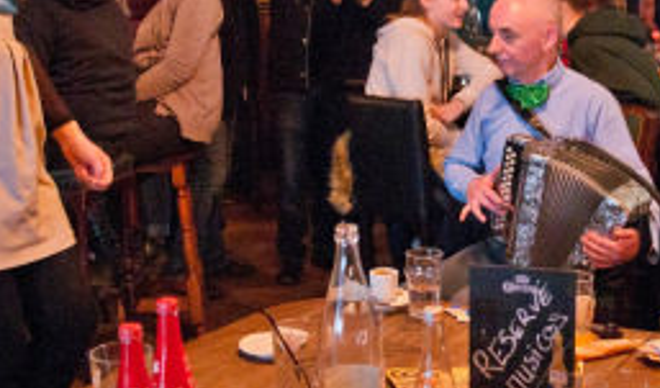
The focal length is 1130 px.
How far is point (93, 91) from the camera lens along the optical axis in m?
3.67

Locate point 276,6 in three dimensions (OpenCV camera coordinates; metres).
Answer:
(-0.24, -0.84, 5.12)

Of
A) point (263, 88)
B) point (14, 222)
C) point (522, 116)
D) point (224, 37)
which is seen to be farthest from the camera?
point (263, 88)

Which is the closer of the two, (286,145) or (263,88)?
(286,145)

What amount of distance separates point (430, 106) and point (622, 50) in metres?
0.73

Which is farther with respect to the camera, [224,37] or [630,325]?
[224,37]

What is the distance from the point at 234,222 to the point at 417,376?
14.9 ft

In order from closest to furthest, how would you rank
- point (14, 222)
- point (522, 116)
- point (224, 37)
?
point (14, 222), point (522, 116), point (224, 37)

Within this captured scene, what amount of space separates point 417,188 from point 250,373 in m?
1.96

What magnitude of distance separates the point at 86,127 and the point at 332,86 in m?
1.40

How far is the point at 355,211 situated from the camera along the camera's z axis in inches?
174

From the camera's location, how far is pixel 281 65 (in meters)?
4.95

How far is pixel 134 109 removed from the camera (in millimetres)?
3836

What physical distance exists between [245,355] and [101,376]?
0.36m

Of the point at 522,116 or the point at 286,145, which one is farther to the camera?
the point at 286,145

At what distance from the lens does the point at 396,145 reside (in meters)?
3.82

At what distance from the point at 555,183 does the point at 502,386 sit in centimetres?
101

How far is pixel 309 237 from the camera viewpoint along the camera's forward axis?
5.97 m

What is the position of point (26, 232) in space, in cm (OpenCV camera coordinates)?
(-61, 8, 238)

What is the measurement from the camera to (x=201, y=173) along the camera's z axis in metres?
4.66

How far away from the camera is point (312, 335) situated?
6.96 ft

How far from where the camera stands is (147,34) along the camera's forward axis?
14.0ft

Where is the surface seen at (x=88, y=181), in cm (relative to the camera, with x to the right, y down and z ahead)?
(-52, -3, 254)
